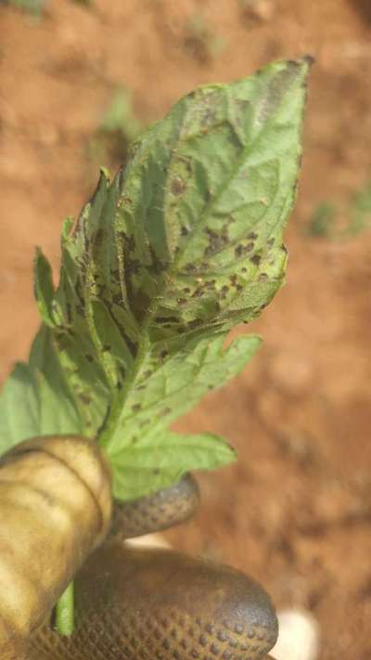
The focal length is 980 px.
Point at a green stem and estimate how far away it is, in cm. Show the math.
Pixel: (65, 612)
Opposite edges: (63, 634), (70, 582)
Size in the image = √((70 − 63)² + (634 − 582)²) = 52 px
Actual size ≈ 1.2 cm
Distance from the camera = focal length × actual size / size in the image = 980 × 1.2 / 52 = 22.6 cm
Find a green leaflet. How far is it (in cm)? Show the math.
Pixel: (166, 461)
Opposite edges: (114, 478), (226, 444)
Size in the image = √((226 − 114)² + (478 − 444)²) = 117 px
Actual size ≈ 2.8 cm
Distance from the camera = focal length × actual size / size in the image = 980 × 2.8 / 117 = 23.5 cm
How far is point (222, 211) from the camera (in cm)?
18.8
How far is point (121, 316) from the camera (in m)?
0.209
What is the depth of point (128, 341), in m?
0.215
